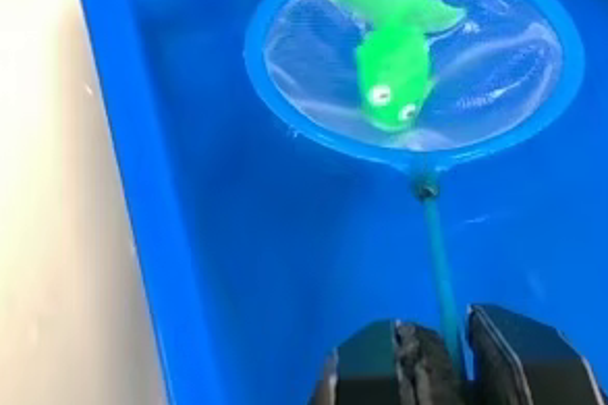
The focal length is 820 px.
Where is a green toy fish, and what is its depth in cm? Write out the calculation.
Pixel: (393, 57)
Edges: (356, 46), (460, 10)
Size in the image = √((460 − 356)² + (46 − 10)²) = 110 px
Real size ≈ 2.6 cm
Distance from the camera = focal length × real size / size in the image = 820 × 2.6 / 110 = 19.4 cm
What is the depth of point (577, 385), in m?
0.07
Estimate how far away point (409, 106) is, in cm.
17.4
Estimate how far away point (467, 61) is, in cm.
18.3
